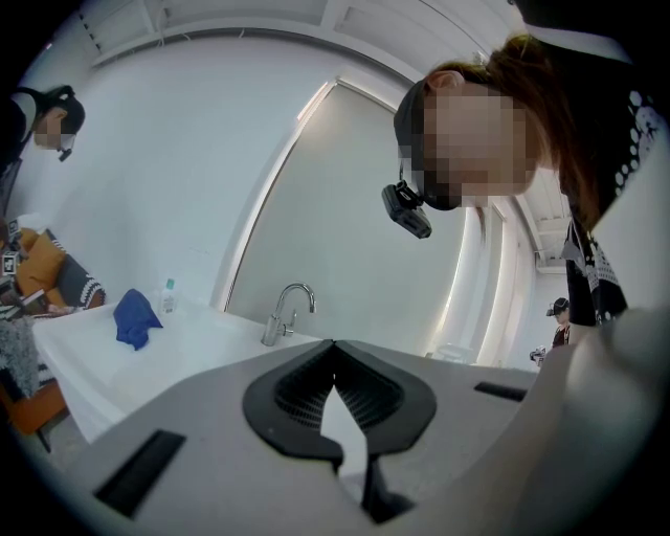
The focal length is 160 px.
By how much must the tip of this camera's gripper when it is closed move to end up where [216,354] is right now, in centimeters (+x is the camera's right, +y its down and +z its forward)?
(-36.1, 21.7, 27.0)

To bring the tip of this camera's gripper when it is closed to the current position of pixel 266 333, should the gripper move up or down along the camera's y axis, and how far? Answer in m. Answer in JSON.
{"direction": "down", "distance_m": 0.184}

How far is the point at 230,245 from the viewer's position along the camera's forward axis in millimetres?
554

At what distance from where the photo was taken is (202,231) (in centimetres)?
48.8

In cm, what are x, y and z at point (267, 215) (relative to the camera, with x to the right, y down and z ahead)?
(-31.6, -24.7, 72.0)

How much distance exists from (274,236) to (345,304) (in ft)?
1.678

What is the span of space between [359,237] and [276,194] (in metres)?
0.491

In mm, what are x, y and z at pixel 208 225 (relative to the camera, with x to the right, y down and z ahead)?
(-462, -150, 495)

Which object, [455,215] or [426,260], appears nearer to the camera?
[426,260]

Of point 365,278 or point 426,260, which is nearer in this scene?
point 365,278

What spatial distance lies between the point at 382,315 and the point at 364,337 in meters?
0.172

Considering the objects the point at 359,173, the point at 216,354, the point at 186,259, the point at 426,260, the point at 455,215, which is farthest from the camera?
the point at 455,215

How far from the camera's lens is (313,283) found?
0.790 m

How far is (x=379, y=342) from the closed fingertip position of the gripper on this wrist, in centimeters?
96.9

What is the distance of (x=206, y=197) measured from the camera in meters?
0.486

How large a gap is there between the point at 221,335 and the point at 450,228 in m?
1.595

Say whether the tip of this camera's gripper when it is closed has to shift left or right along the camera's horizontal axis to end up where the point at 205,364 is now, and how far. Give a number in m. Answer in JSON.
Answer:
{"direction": "left", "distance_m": 0.370}

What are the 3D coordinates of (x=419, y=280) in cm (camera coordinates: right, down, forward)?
(59.8, 9.9, 100.5)

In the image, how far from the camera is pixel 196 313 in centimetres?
45.2

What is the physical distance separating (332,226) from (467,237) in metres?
1.268

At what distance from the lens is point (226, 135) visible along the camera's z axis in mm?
492

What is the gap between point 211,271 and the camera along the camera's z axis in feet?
1.657

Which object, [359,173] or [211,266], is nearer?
[211,266]

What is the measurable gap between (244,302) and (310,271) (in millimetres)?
356

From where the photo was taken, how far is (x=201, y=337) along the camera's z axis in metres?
0.392

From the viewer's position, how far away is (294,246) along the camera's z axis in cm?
75.9

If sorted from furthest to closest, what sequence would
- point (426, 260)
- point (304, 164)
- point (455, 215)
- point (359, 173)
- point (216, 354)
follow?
point (455, 215), point (426, 260), point (359, 173), point (304, 164), point (216, 354)
